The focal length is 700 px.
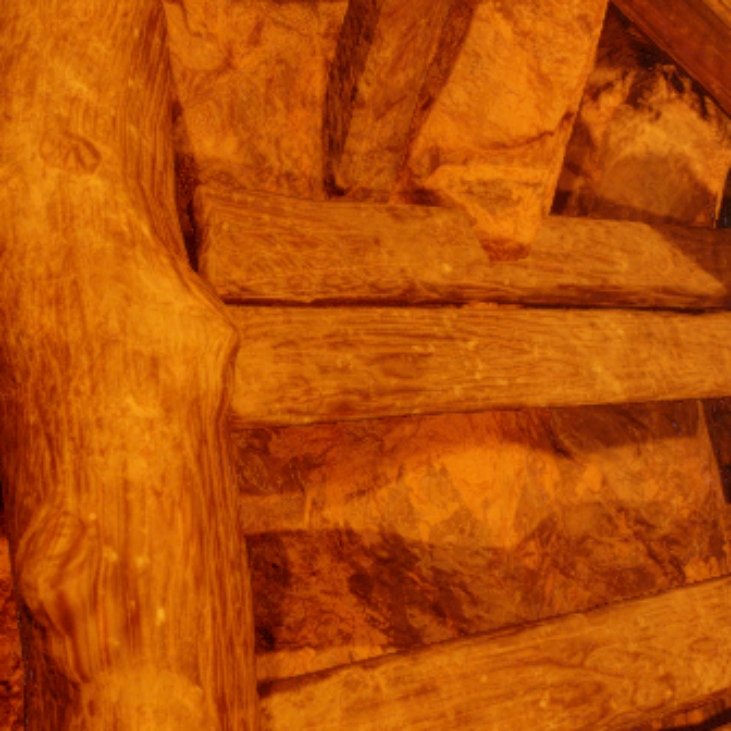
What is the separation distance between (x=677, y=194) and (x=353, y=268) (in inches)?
50.7

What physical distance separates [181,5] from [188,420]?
117 centimetres

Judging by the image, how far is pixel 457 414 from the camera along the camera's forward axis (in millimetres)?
1801

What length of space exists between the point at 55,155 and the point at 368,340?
76cm

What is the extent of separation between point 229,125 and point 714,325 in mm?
1475

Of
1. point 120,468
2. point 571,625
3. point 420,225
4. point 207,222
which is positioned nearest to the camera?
point 120,468

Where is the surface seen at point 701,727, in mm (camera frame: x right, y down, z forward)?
(967, 1076, 2254)

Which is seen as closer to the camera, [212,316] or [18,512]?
[18,512]

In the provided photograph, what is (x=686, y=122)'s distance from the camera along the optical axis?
2309 mm

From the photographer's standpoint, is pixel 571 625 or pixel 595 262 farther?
pixel 595 262

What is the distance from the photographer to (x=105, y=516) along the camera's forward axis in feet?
2.55

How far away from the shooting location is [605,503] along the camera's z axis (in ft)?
7.28

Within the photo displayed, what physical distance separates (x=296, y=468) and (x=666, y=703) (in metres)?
0.95

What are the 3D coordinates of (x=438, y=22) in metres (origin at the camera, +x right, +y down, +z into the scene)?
(0.15, -0.76, 1.60)

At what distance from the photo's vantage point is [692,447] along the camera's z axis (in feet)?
7.93

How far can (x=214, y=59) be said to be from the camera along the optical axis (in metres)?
1.63

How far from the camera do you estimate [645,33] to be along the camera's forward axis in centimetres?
195

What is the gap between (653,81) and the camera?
7.60 ft

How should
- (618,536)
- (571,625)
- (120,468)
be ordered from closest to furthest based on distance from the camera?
1. (120,468)
2. (571,625)
3. (618,536)

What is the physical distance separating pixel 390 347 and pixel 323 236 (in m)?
0.28

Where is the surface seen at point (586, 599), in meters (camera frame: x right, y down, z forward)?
(0.61, 0.68, 2.15)

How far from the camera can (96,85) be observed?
101 cm

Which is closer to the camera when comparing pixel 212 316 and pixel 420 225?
pixel 212 316
